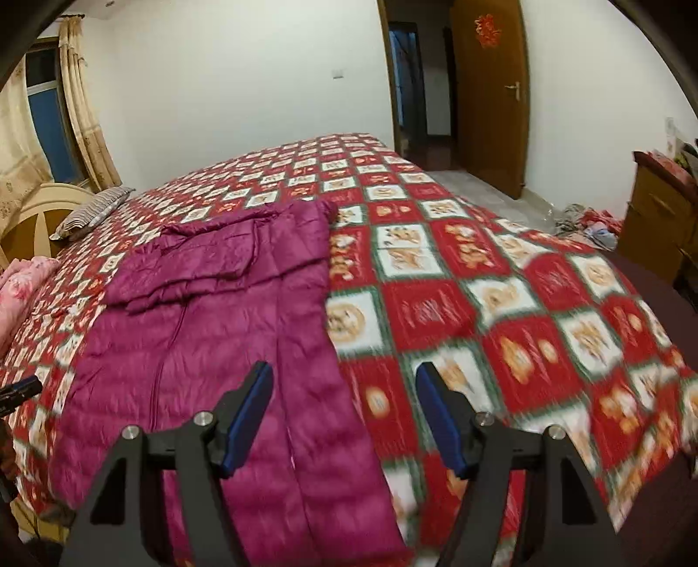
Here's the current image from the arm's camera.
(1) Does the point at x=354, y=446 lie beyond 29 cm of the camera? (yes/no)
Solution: No
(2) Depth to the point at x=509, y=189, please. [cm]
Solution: 186.5 cm
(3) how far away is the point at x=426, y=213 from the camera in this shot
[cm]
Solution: 45.6 cm
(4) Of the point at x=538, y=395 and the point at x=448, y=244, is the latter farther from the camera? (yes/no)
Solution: Yes
